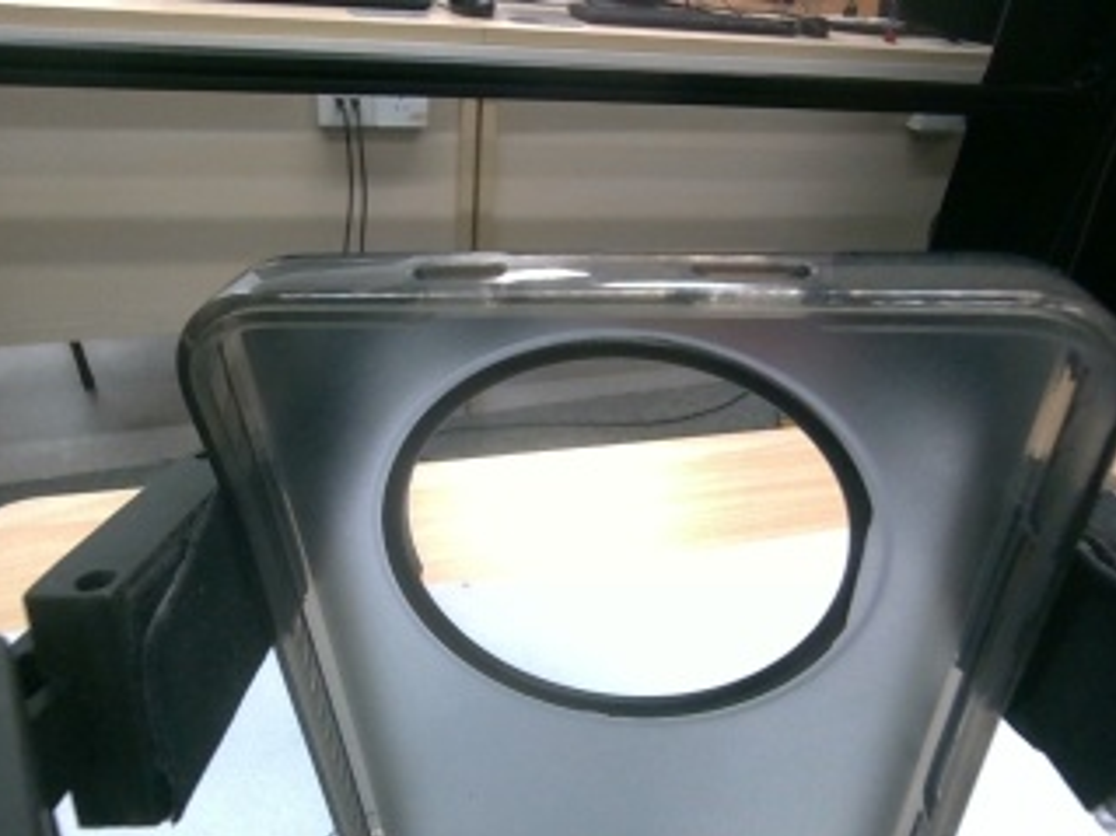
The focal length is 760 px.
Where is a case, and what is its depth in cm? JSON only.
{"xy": [946, 365], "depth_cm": 6.3}
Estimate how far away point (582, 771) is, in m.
0.088
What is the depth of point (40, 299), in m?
1.181
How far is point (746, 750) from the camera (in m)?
0.085
